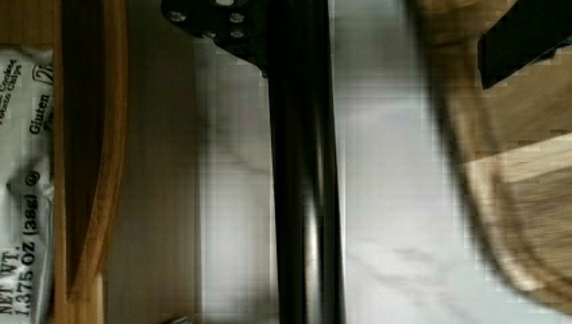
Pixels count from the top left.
Find the distance between the surface at (401, 176) and the camera.
Approximately 21.3 centimeters
depth of the surface at (335, 27)
Approximately 21.9 centimeters
Let me know the depth of the surface at (495, 123).
Approximately 19.9 centimeters
what is distance of the surface at (475, 110) to the camera
Approximately 20.0 centimeters
Is distance camera to the surface at (224, 247) smaller than 10 centimeters? (Y/N)
N
How far off is the surface at (533, 285) from whoever took this picture?
Approximately 19.3 centimeters
Tell me the distance from the viewpoint to the surface at (355, 161).
Approximately 21.4 centimeters
Find the distance between the surface at (495, 123) and the surface at (224, 247).
Approximately 14.7 centimeters
